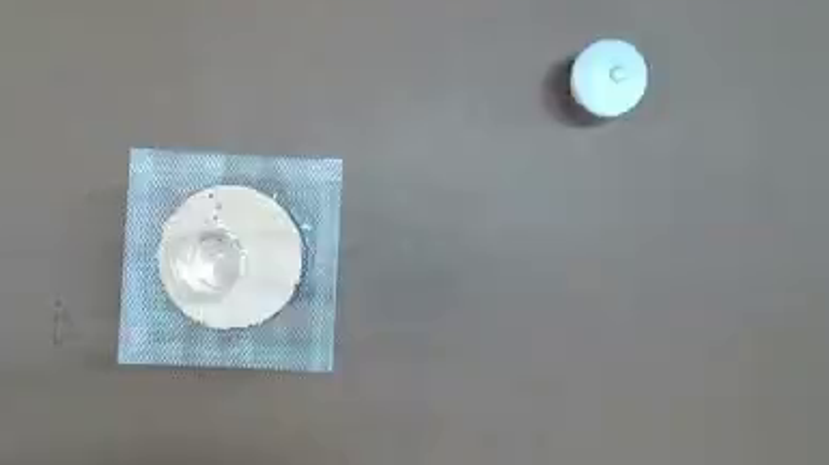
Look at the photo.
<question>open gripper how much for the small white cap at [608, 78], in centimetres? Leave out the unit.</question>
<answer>5.1</answer>
